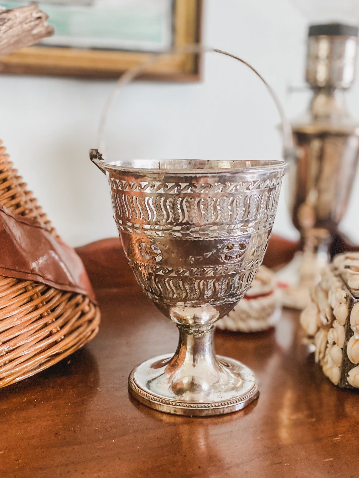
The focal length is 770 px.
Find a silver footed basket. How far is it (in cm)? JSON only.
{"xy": [193, 267], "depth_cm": 34.8}
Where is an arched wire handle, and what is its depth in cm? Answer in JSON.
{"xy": [171, 52], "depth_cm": 51.9}
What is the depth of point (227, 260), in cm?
35.1
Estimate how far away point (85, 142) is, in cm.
59.2
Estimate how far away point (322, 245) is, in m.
0.585
